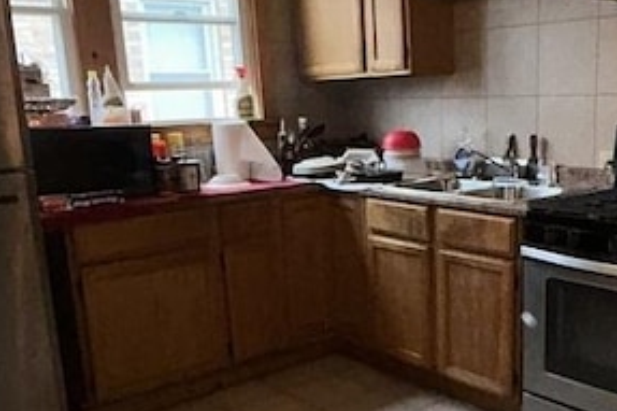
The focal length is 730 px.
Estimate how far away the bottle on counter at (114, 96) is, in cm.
342.2
